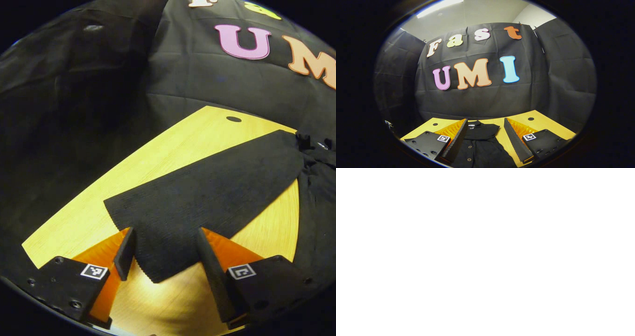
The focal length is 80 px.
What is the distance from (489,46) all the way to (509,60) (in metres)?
0.264

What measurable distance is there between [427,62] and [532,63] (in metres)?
1.297

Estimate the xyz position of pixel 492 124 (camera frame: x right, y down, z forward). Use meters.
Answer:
(0.066, 0.277, 0.521)

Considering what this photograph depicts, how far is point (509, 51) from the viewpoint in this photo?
65.7cm

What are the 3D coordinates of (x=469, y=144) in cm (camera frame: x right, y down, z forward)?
(-7.4, 32.4, 31.3)

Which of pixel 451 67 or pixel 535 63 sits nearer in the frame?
pixel 535 63

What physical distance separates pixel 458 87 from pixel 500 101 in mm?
442

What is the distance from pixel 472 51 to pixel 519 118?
2.825 ft

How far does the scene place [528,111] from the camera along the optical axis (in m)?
0.634

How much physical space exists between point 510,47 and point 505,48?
0.052 meters

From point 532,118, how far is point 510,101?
0.933 feet

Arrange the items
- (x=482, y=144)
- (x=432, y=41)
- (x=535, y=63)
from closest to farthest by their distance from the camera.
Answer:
(x=482, y=144) < (x=535, y=63) < (x=432, y=41)

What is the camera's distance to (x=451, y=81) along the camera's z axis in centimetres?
76.6

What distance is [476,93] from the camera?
744 millimetres

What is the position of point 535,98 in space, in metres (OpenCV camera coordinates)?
(0.524, 0.089, 0.649)

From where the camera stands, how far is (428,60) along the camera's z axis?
2.561 feet

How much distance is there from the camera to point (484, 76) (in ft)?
2.352

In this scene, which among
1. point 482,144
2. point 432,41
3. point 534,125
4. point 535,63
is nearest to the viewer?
point 482,144

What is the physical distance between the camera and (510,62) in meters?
0.669

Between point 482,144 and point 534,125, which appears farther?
point 534,125

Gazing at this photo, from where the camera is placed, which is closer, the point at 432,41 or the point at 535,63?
the point at 535,63

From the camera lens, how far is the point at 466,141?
13.45 inches

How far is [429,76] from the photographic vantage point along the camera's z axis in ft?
2.588
